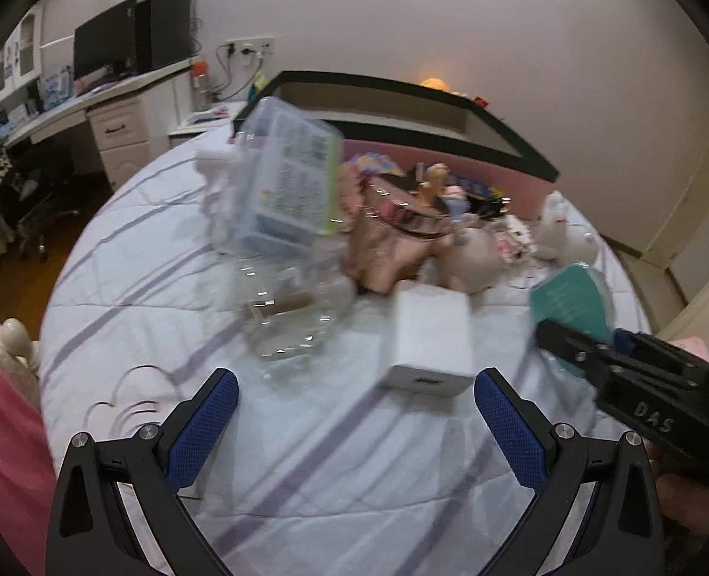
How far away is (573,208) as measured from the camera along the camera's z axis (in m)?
0.295

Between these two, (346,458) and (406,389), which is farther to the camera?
(406,389)

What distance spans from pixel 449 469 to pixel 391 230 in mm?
113

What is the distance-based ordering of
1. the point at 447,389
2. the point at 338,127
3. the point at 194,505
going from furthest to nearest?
1. the point at 338,127
2. the point at 447,389
3. the point at 194,505

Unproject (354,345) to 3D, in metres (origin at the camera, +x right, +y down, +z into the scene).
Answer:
(0.000, 0.027, 0.134)

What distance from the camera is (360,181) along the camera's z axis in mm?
177

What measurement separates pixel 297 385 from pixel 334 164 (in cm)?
11.8

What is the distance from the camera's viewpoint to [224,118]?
965mm

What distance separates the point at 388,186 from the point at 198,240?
12.1 cm

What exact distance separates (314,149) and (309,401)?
0.128 m

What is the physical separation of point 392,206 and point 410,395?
87mm

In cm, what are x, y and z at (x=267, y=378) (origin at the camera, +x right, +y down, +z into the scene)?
(-3.8, 3.9, 11.6)

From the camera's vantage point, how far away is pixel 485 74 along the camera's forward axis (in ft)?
3.308

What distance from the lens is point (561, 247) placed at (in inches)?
7.42

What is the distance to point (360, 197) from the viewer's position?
0.579 feet

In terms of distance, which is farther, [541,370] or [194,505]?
[541,370]

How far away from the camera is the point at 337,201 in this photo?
14.8 centimetres

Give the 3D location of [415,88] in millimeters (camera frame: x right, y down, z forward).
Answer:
(88, -287, 334)

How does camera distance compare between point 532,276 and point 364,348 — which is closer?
point 364,348

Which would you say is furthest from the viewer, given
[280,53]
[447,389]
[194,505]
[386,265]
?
[280,53]

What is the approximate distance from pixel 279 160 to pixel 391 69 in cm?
134.0

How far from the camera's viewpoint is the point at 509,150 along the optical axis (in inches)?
10.57

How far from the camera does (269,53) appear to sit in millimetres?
956
